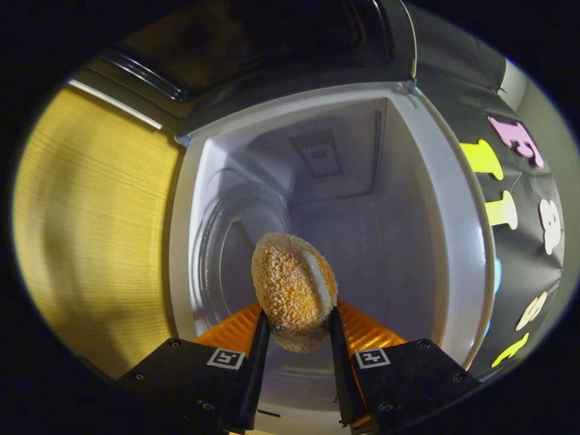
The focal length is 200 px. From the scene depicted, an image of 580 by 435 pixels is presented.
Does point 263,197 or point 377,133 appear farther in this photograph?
point 263,197

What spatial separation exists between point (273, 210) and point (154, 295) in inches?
7.88

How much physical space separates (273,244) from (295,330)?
0.216 feet

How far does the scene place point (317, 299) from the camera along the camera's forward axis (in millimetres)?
110

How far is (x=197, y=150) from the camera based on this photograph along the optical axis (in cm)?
15.5

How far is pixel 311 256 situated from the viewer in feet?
0.40

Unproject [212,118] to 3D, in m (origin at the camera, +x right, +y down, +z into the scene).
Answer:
(-0.072, -0.102, 0.144)

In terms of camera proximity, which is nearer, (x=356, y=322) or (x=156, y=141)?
(x=356, y=322)

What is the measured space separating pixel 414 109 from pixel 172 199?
0.23 metres

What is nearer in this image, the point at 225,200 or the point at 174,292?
the point at 174,292

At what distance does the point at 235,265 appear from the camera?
176 millimetres

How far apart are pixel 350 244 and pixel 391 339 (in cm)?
36.4

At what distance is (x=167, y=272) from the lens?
151mm

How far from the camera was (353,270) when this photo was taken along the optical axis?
0.42m

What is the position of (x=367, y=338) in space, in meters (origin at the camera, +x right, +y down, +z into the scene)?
(0.040, 0.074, 0.078)

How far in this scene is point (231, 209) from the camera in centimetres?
18.5

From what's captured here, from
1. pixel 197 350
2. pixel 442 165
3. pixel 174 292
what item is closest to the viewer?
pixel 197 350

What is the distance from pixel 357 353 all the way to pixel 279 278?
6.9cm

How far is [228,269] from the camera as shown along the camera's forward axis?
0.17 m

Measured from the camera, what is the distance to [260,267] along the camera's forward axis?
121 millimetres

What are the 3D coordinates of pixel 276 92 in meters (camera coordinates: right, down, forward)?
(-0.013, -0.115, 0.125)

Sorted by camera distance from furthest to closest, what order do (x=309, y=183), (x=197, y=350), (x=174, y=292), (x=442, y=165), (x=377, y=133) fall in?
(x=309, y=183) → (x=377, y=133) → (x=174, y=292) → (x=442, y=165) → (x=197, y=350)

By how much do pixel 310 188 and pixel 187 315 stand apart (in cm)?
29.8
